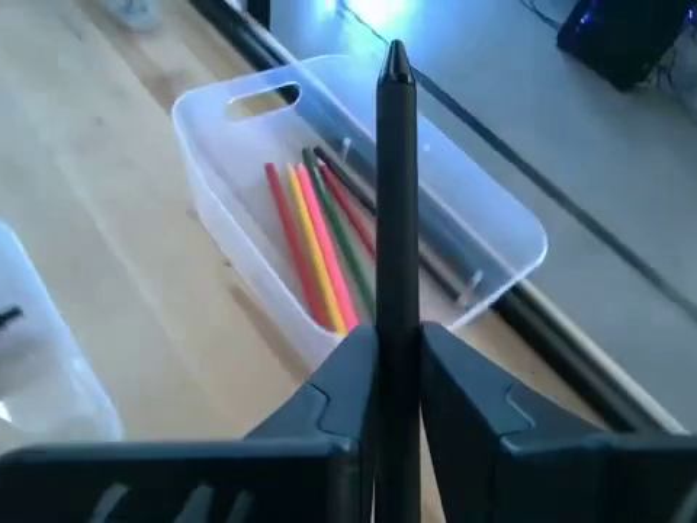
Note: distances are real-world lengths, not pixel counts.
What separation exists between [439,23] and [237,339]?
250.6cm

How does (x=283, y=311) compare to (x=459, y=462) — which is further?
(x=283, y=311)

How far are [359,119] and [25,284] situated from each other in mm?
249

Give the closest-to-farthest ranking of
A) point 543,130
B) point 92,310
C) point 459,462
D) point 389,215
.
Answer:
point 459,462
point 389,215
point 92,310
point 543,130

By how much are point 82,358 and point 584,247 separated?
5.666ft

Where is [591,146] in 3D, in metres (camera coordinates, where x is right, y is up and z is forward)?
(1.059, 0.502, 2.024)

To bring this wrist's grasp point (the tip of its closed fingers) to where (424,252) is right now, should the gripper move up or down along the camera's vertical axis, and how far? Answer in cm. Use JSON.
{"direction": "up", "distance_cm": 2.6}

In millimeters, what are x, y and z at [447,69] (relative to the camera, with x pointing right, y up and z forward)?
(456, 881, 2148)

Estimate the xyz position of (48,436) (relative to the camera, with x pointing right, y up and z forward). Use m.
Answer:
(-0.146, -0.085, 0.228)

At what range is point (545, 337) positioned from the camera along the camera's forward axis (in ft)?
1.019

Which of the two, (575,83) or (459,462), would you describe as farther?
(575,83)

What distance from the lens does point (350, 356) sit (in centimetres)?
8.5

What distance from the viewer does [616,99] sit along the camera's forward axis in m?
2.287

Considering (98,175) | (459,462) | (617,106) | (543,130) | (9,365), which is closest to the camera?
(459,462)

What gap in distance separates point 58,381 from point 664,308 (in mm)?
1809

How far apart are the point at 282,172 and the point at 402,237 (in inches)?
10.65

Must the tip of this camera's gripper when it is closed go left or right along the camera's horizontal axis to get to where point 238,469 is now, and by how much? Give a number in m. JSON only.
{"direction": "left", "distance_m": 0.021}

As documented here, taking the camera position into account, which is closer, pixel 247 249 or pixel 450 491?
pixel 450 491

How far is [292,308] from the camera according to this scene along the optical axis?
24.5 centimetres

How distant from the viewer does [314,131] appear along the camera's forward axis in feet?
1.243

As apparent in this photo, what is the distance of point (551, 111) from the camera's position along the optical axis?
211.0 centimetres

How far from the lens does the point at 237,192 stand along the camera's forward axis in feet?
1.114

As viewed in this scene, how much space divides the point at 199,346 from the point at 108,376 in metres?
0.049

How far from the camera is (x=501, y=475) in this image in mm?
57

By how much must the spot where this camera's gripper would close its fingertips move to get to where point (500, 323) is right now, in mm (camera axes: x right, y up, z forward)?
(91, -23, 211)

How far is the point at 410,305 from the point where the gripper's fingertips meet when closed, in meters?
0.013

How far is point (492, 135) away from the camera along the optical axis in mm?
1933
